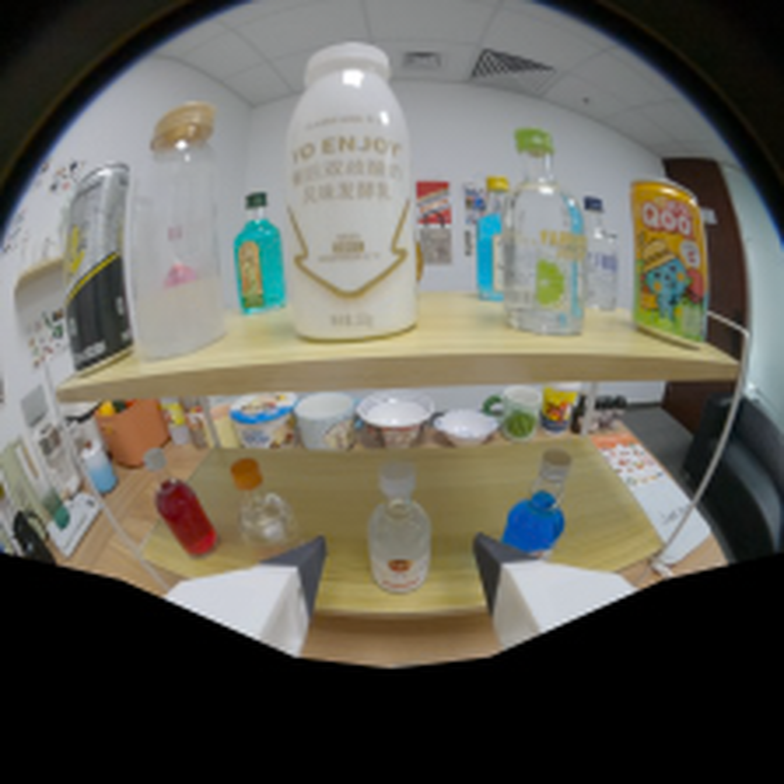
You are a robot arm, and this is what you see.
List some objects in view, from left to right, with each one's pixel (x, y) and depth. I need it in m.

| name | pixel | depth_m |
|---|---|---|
| red liquid bottle | [180, 509] | 0.173 |
| clear bottle orange cap | [246, 474] | 0.155 |
| clear glass bottle | [260, 274] | 0.199 |
| clear glass bottle | [264, 516] | 0.164 |
| white cup | [327, 418] | 0.549 |
| white yogurt bottle | [351, 257] | 0.094 |
| clear glass bottle | [397, 533] | 0.155 |
| white bowl | [400, 414] | 0.615 |
| white bowl | [463, 428] | 0.629 |
| clear glass bottle | [491, 229] | 0.183 |
| green and white mug | [516, 407] | 0.577 |
| clear glass bottle | [533, 523] | 0.157 |
| clear glass bottle | [544, 267] | 0.100 |
| clear glass bottle | [603, 260] | 0.177 |

